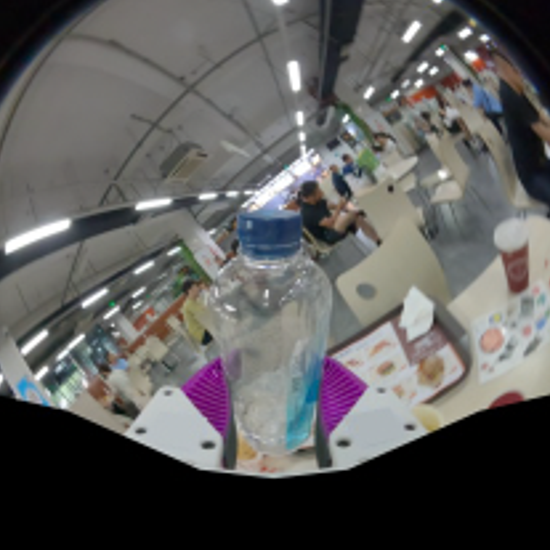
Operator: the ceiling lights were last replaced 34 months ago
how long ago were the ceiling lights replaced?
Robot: 34 months ago
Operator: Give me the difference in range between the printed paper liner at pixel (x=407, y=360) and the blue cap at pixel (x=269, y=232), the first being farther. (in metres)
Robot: 0.30
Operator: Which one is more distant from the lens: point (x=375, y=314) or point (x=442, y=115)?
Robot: point (x=442, y=115)
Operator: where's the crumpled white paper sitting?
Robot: it's on the tray, on top of the printed paper.
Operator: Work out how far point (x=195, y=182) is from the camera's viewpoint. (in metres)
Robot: 5.77
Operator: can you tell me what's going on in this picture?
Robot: a gripper with purple fingers is holding a clear plastic bottle in a busy dining area with people sitting in the background.
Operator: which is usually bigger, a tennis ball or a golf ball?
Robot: a tennis ball is bigger than a golf ball.
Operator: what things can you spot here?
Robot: there's a clear plastic bottle with a blue cap, a tray, a red cup with a white lid, tables, chairs and some people.
